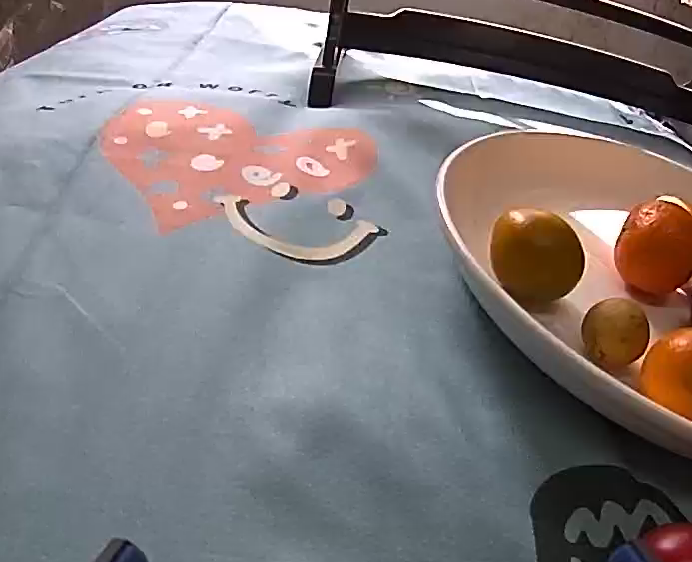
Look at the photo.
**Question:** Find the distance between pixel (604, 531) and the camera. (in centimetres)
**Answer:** Approximately 17.3 cm.

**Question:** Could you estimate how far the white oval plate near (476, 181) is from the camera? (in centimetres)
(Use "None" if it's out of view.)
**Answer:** Approximately 30.7 cm.

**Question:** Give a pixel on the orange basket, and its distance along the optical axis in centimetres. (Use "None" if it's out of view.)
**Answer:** None

